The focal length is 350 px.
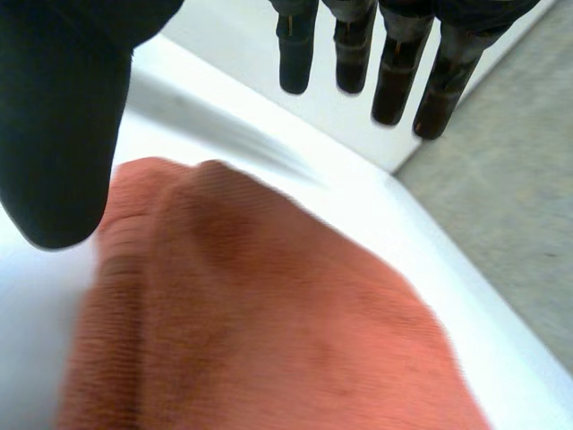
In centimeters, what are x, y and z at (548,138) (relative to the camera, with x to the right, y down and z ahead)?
(46.1, -12.8, 60.7)

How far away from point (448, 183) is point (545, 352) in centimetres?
35.0

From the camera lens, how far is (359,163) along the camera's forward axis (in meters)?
0.689

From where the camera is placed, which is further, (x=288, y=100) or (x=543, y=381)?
(x=288, y=100)

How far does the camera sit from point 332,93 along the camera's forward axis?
65.4 cm

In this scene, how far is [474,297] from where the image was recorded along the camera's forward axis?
0.509 metres

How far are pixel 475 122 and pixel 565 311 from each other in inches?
15.54

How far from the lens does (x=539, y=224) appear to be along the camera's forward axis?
57.6 centimetres

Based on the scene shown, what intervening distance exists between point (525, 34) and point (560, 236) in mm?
422

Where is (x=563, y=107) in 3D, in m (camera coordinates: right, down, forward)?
(0.484, -0.180, 0.603)

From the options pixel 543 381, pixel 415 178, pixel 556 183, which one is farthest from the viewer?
pixel 415 178

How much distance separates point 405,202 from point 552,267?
0.252 m

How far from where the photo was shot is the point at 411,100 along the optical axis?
719 mm

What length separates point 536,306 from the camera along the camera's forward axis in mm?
541

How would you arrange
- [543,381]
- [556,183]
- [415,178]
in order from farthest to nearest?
[415,178]
[556,183]
[543,381]

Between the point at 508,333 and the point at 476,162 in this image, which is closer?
the point at 508,333

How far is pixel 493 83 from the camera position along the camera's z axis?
2.370 ft

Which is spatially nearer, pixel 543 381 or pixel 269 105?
pixel 543 381

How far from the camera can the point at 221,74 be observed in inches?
21.78

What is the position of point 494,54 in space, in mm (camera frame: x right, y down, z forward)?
(426, -318, 703)

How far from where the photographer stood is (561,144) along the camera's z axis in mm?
587

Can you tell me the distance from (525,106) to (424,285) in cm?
46.4

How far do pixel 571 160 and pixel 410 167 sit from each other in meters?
0.305
